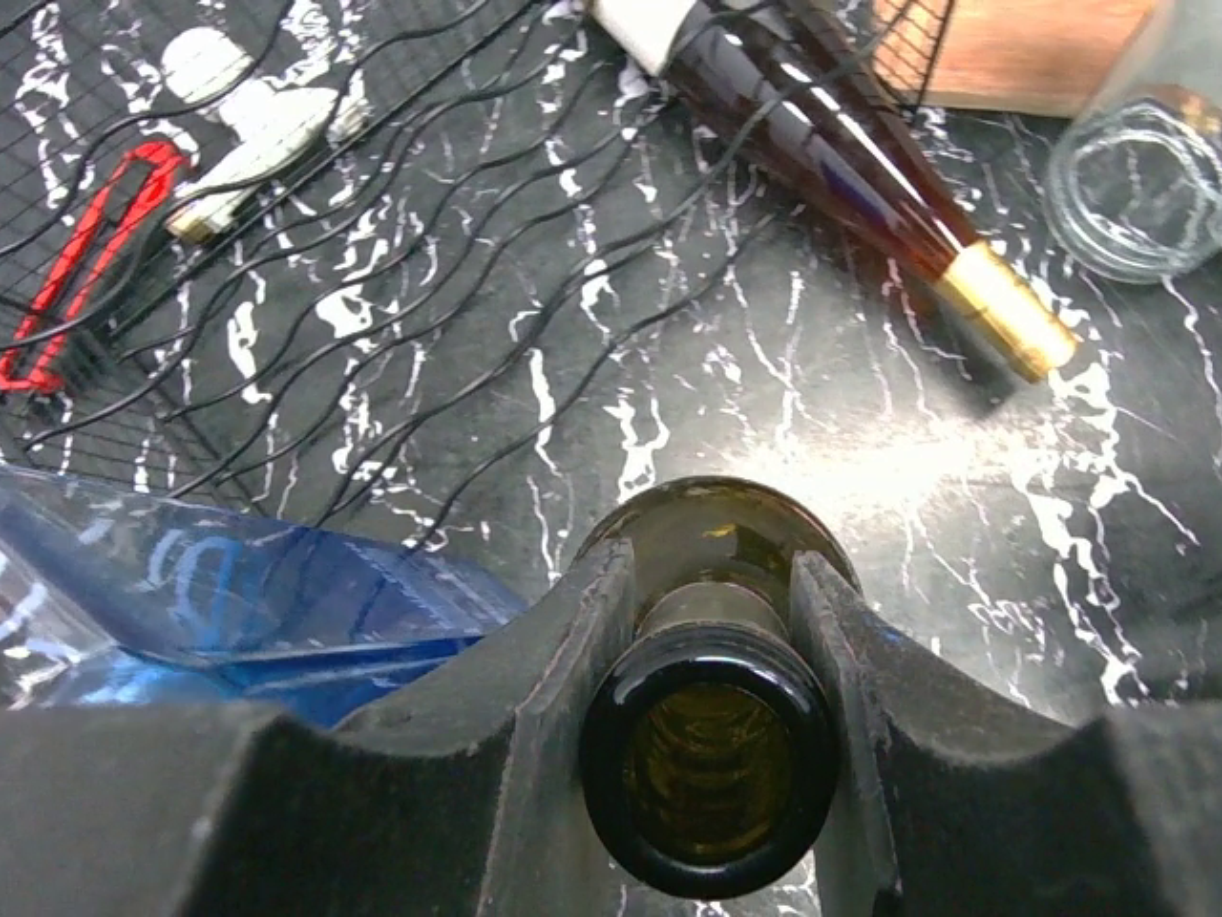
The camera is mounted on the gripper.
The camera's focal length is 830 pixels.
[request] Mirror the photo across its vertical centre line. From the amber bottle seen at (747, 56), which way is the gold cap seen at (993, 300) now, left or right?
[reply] Left.
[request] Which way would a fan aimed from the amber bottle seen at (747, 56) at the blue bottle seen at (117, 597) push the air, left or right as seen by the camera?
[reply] Left.
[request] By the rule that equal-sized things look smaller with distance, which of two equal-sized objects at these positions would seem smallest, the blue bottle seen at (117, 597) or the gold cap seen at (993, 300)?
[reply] The gold cap.
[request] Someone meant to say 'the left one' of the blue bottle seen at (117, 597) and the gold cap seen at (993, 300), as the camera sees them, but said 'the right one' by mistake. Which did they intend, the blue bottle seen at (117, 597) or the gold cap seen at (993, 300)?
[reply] The blue bottle.
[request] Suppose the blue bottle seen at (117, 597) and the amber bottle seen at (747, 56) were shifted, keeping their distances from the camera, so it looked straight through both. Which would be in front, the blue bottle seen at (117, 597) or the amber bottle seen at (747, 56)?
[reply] The blue bottle.
